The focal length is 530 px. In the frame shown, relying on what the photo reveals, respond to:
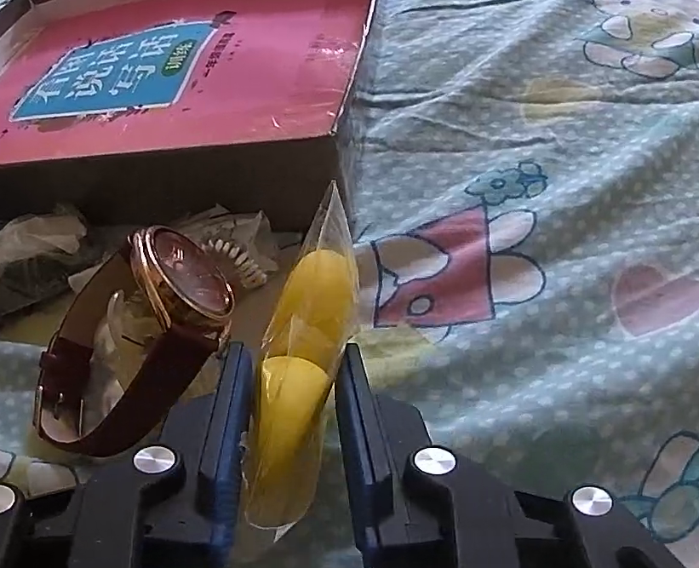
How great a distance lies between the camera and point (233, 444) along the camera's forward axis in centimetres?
8.6

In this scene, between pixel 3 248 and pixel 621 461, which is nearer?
pixel 621 461

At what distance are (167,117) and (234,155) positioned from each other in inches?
3.93

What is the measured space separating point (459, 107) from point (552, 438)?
141 millimetres

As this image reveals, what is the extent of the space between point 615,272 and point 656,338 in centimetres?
2.7

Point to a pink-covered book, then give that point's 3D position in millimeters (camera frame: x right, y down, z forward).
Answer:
[196,72], at (-78, -109, 246)

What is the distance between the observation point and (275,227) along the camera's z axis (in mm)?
182

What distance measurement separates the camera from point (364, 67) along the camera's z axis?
0.610 feet

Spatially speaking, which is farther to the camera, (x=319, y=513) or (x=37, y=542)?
(x=319, y=513)

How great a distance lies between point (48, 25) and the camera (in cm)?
34.0

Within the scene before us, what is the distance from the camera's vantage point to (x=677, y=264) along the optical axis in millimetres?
149

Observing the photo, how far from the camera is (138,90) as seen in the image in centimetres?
24.7

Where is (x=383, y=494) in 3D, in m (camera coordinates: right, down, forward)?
(0.006, 0.033, 0.077)

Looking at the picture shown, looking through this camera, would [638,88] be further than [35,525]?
Yes

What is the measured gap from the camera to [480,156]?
0.630ft

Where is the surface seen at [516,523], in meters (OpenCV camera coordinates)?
(0.027, 0.038, 0.073)

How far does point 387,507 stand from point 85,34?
1.220 feet

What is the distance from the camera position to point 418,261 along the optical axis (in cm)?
16.6
